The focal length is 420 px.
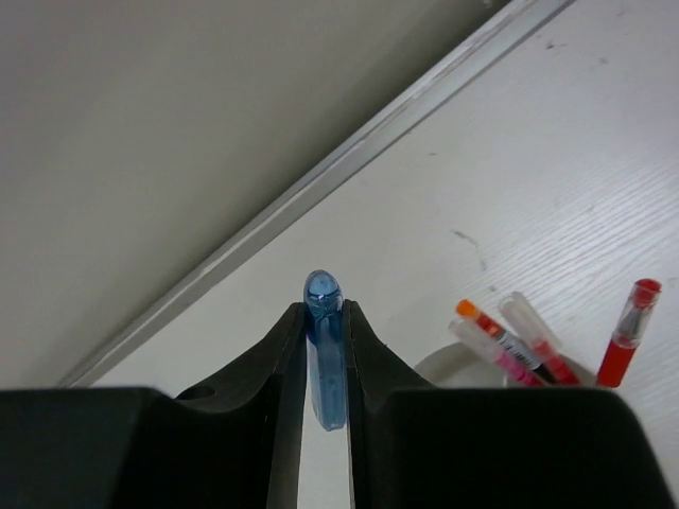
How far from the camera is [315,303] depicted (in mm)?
143

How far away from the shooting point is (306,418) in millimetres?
402

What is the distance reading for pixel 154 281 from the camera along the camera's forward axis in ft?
1.737

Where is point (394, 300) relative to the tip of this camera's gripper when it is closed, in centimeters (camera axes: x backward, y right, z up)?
(-23.1, 5.3, -2.0)

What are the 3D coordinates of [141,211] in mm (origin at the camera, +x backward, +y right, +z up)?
(-423, -202, 47)

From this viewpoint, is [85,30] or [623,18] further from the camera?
[623,18]

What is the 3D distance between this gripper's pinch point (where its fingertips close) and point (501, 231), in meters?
0.243

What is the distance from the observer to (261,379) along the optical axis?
8.2 centimetres

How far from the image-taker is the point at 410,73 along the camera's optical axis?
438 millimetres

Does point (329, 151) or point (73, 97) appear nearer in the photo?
point (73, 97)

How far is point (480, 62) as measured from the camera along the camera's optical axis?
0.389m

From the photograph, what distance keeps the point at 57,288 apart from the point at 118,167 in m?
0.189

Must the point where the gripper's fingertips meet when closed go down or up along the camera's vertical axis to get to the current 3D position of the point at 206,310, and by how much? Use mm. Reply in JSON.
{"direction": "down", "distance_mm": 43}

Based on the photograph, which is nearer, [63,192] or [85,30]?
[85,30]

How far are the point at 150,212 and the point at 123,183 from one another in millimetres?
51

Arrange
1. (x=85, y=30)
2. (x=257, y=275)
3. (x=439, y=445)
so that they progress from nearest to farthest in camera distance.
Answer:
(x=439, y=445), (x=85, y=30), (x=257, y=275)

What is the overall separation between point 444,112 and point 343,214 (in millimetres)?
136

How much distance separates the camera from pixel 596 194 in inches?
12.40

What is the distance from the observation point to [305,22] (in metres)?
0.336

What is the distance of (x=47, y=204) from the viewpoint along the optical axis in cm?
36.4

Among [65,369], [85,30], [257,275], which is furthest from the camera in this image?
[65,369]

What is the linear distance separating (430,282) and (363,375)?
0.293 m

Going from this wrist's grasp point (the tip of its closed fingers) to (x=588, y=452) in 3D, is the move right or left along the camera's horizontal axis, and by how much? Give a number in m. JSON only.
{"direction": "right", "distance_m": 0.023}

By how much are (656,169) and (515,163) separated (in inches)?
3.83

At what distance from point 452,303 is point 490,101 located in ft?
0.601

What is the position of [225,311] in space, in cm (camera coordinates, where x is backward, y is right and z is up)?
(-48.0, -13.3, -6.1)

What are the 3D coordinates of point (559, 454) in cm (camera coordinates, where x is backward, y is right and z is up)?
(-3.0, 1.6, -1.4)
